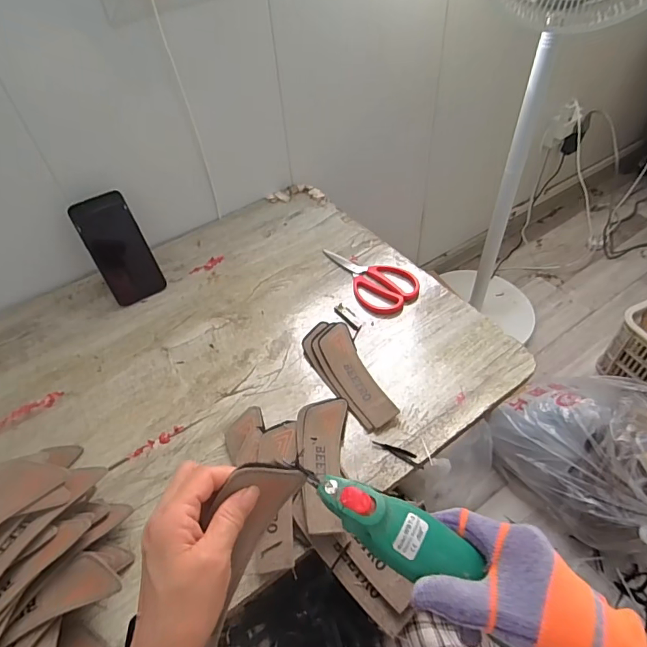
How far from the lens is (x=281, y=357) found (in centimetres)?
64.0

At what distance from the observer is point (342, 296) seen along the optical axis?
71.8cm

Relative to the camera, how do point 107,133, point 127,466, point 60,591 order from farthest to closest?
point 107,133 > point 127,466 > point 60,591

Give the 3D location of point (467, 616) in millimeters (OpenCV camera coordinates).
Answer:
(87, 176, 266)

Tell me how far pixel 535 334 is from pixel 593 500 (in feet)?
1.961

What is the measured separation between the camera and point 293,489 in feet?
1.069

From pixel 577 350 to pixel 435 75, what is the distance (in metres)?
0.862

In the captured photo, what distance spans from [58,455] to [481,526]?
0.487 metres

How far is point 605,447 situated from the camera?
2.746ft

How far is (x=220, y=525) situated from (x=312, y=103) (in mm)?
828

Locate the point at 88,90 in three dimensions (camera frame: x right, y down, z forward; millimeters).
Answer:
(-337, -335, 636)

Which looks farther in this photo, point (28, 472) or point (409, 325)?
point (409, 325)

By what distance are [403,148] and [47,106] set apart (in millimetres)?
777

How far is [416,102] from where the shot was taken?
1.041 meters

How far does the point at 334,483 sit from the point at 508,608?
0.418 feet

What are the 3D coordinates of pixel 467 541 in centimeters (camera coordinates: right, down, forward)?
(9.9, 15.0, 30.5)

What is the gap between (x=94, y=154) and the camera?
0.684 metres

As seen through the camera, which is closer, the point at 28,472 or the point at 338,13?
the point at 28,472

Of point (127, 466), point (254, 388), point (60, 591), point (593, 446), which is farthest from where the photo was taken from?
point (593, 446)

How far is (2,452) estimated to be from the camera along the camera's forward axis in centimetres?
55.7

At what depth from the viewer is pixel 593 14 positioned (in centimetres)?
68.8

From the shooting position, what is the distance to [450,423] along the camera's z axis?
21.75 inches

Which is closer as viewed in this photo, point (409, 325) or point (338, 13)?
point (409, 325)
